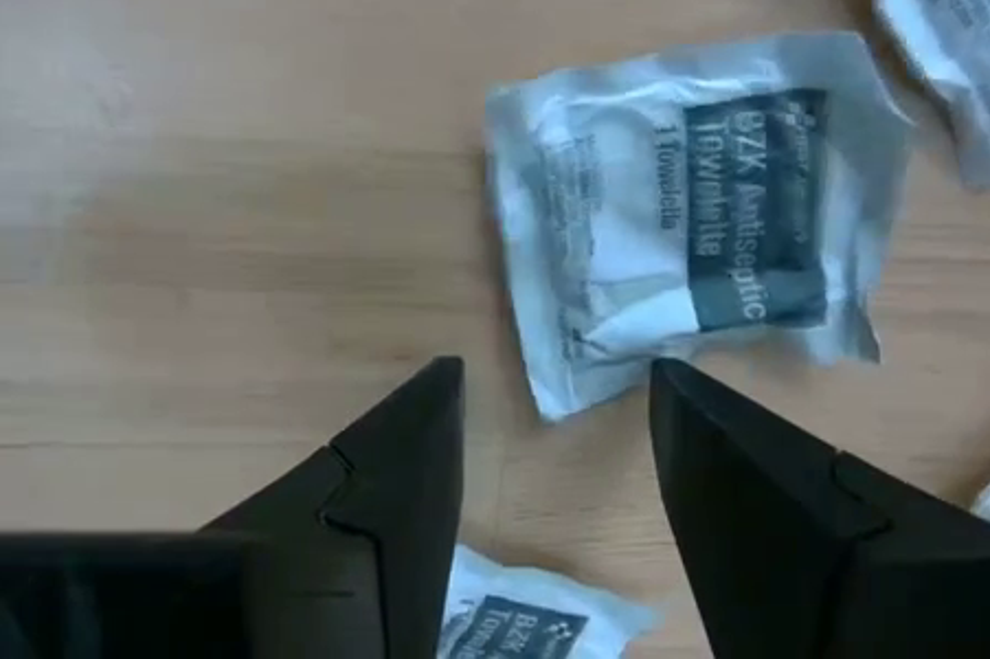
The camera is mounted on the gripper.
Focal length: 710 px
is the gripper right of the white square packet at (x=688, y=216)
no
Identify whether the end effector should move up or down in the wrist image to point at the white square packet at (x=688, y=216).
up
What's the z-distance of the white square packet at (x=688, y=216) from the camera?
10.1 cm
